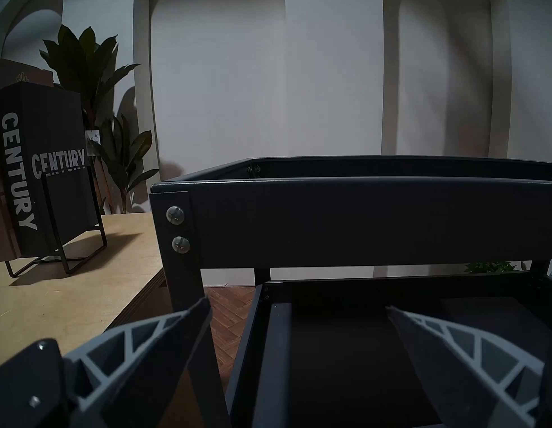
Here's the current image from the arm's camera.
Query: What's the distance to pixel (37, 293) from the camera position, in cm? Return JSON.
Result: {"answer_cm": 30.7}
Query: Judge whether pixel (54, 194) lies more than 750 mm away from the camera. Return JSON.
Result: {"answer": false}
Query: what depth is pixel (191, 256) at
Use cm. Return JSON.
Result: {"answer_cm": 18.5}
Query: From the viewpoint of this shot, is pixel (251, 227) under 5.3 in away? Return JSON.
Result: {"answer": false}
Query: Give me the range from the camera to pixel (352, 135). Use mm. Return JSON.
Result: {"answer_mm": 1430}
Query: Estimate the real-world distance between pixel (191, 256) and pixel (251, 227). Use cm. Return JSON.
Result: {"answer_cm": 4.6}
